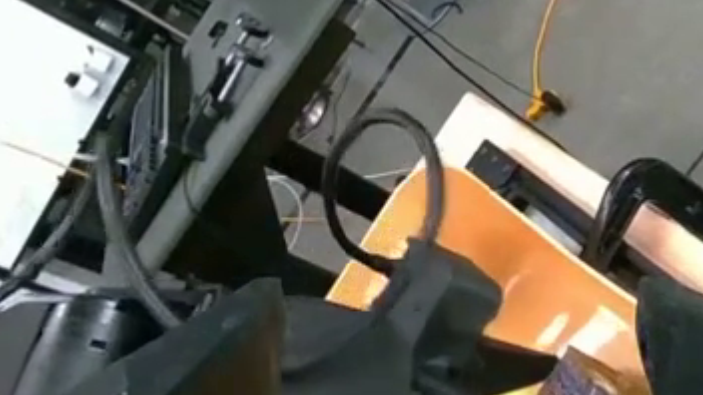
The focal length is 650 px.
true distance the point at [646, 4] to the point at [6, 224] - 2.65 meters
the point at [78, 154] z distance from camera - 2.81 meters
the point at [646, 4] depth value - 1.65 meters
distance camera to the point at [660, 30] - 1.57 meters
